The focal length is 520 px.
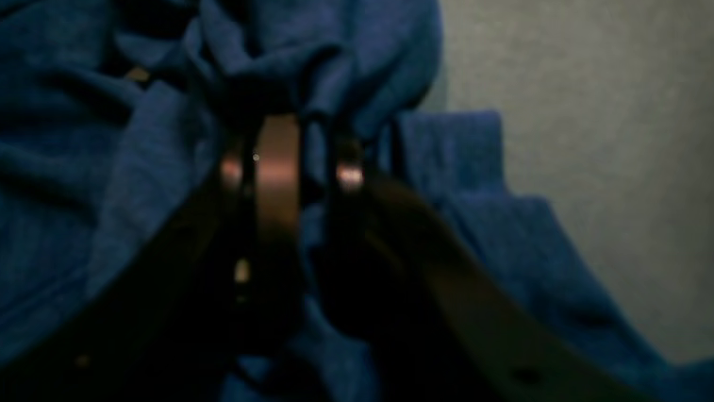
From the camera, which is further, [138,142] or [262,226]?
[138,142]

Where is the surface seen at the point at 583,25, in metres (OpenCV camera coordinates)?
(0.058, -0.046, 0.139)

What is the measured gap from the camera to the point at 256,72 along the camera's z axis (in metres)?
0.110

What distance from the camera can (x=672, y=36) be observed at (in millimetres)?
133

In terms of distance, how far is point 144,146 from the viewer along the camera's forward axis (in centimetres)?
12.7

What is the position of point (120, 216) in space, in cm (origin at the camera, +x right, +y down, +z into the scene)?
(-5.8, 0.4, 12.1)

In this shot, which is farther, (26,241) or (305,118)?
(26,241)

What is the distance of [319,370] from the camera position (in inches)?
3.81

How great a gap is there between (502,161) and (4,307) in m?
0.135

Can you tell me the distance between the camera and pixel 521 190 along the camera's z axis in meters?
0.129

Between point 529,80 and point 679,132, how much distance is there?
3.5 cm

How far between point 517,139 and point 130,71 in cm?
11.1

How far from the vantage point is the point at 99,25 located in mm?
152

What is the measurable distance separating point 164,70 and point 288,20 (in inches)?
1.70

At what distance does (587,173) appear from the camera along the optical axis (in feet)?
0.417

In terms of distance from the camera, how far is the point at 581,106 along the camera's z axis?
0.132 metres

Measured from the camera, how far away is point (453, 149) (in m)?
0.114

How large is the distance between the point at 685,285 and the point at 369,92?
7.8 cm

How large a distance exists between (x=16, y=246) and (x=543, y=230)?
0.134 m

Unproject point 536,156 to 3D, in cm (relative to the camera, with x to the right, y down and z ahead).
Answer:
(4.3, -1.1, 13.1)
